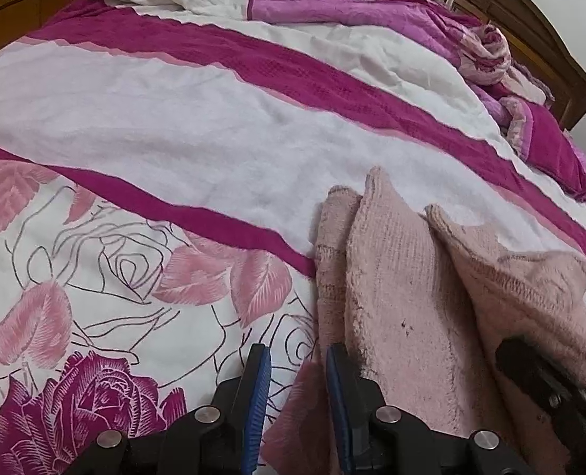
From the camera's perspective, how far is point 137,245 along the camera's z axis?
0.144m

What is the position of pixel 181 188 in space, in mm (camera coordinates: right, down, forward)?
(-61, -28, 171)

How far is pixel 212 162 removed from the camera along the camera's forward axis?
189 mm

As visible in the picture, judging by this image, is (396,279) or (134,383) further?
(396,279)

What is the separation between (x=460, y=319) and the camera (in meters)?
0.159

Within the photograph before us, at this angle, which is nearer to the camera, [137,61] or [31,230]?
[31,230]

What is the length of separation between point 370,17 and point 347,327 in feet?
1.820

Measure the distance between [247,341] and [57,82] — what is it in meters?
0.274

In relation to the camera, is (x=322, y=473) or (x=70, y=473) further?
(x=322, y=473)

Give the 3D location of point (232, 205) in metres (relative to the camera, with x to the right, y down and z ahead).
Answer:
(-0.033, -0.018, 0.175)

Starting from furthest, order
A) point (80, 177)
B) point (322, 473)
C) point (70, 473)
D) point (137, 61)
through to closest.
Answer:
point (137, 61) → point (80, 177) → point (322, 473) → point (70, 473)

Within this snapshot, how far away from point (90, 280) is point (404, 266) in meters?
0.154

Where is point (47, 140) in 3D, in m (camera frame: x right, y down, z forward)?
(-0.154, -0.066, 0.155)

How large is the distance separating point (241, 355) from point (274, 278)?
43 mm

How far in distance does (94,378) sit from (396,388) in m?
0.121

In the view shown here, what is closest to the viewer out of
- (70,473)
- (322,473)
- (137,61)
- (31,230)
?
(70,473)

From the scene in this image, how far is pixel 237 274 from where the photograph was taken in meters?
0.151

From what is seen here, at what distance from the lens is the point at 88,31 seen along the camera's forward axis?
303 millimetres

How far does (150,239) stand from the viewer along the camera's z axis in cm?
14.8

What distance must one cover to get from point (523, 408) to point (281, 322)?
130 millimetres

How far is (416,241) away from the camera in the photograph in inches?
6.89

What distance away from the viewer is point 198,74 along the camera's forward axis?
10.43 inches

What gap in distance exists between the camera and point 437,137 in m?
0.362
